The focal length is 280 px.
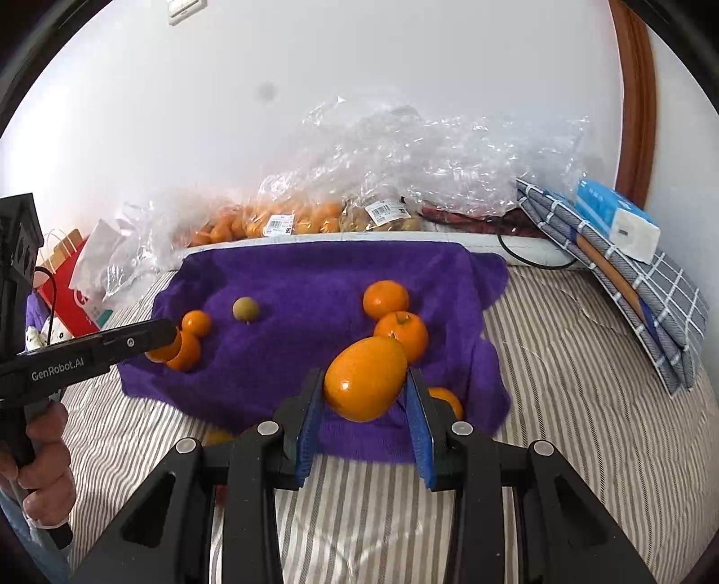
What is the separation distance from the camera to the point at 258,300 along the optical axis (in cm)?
29.6

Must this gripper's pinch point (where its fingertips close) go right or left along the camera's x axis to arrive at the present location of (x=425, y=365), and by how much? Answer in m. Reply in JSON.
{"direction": "right", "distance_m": 0.045}

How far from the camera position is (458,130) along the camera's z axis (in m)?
0.31

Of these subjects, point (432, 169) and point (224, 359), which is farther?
point (432, 169)

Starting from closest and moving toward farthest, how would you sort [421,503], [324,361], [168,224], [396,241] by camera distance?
[421,503] < [324,361] < [396,241] < [168,224]

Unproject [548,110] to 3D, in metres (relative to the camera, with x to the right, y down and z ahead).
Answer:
(0.304, -0.323, 0.293)

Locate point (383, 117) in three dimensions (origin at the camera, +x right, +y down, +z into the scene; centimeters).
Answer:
(2.8, -28.8, 35.2)

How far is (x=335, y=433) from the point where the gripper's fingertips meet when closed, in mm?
49

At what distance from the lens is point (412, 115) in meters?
0.34

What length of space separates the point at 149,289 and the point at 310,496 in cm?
42.8

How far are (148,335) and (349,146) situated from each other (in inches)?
14.80

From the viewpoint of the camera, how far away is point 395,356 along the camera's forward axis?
0.11 metres

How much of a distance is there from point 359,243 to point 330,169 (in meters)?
0.18

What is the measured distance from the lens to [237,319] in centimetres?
27.7

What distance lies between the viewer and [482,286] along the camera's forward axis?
0.837 ft

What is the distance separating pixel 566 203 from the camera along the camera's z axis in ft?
0.81

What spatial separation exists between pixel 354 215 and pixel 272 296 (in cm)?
15.2

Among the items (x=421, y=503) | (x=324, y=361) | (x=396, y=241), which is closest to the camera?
(x=421, y=503)

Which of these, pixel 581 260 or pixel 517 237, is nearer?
pixel 581 260

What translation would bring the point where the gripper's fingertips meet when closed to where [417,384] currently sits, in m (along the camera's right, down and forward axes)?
(0.019, -0.006, -0.028)

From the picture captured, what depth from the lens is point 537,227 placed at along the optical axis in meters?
0.30

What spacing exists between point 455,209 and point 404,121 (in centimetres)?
17.7

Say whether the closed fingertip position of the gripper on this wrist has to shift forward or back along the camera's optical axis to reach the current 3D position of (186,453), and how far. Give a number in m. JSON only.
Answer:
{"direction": "back", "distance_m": 0.073}

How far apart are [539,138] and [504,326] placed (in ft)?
1.09

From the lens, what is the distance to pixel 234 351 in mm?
245

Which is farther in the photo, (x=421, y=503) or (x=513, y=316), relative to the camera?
(x=513, y=316)

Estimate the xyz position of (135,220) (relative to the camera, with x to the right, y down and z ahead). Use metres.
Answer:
(-0.332, -0.123, 0.284)
